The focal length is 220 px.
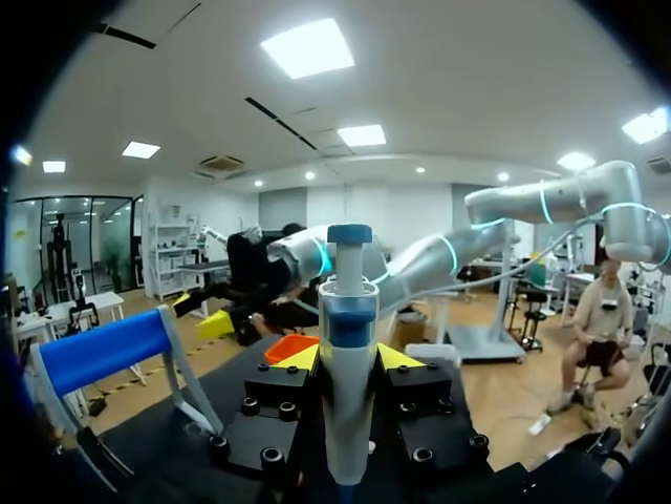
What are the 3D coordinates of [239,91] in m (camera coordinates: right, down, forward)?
(-1.046, -1.680, 1.517)

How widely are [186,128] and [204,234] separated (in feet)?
4.85

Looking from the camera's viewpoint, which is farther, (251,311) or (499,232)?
(499,232)

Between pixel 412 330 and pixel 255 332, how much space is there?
1.75m

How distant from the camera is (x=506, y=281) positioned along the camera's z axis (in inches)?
74.18

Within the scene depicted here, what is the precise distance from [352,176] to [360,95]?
293.6 cm

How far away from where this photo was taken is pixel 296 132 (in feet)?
8.77

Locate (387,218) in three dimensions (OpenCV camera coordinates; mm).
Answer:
(976, -1025, 5105)

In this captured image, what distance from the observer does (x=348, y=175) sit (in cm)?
466.9

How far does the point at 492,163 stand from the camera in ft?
9.73

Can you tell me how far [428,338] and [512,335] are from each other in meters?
1.14

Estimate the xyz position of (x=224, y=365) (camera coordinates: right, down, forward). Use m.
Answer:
(-0.368, 0.315, 0.553)

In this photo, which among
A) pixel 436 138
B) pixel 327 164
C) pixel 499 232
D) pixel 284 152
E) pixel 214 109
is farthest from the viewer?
pixel 327 164

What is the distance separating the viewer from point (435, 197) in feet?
15.69

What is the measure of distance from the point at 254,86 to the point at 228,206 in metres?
4.25

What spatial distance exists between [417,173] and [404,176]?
41.3 cm

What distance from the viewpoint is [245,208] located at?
5747mm

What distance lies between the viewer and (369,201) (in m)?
5.16

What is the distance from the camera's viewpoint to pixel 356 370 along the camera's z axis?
95 mm

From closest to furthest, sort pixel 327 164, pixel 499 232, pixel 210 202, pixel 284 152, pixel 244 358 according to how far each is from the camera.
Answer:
pixel 499 232, pixel 244 358, pixel 284 152, pixel 327 164, pixel 210 202

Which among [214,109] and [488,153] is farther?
[488,153]

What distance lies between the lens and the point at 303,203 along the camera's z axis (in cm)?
570.5

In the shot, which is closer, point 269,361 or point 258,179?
point 269,361
